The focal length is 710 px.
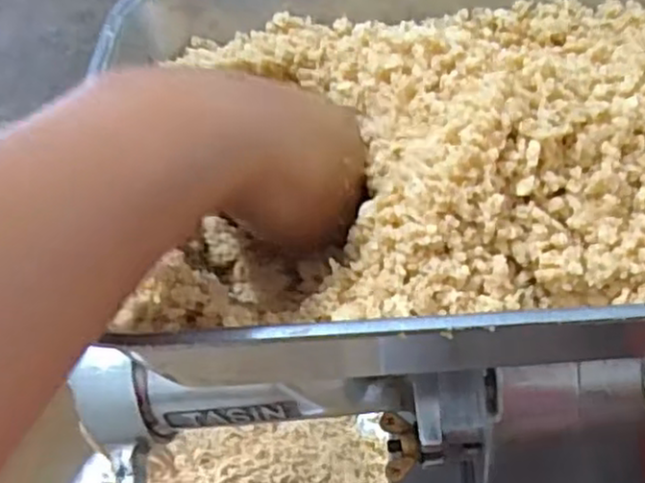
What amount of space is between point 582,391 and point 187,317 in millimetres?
165

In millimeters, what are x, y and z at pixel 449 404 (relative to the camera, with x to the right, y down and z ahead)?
(64, 82, 345)

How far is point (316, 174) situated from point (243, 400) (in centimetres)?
17.1

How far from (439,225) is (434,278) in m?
0.018

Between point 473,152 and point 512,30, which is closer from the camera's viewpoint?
point 473,152

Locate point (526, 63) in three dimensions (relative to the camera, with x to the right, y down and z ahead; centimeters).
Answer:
(7.2, -6.3, 24.6)

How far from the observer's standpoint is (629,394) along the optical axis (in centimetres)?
28.4

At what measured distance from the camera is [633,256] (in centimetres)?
21.6

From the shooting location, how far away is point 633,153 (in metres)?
0.230

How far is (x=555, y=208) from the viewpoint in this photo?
0.232 m

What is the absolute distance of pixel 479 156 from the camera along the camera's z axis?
226 millimetres

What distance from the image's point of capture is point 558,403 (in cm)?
29.2

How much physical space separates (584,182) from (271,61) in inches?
6.36

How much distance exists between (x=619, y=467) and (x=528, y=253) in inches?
13.74

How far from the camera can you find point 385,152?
0.878 ft

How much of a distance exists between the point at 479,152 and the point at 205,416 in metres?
0.231

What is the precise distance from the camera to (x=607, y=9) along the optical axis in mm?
324

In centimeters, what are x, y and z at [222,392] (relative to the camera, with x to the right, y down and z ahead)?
(-4.9, 7.8, 37.7)

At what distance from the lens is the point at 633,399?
28.4 centimetres
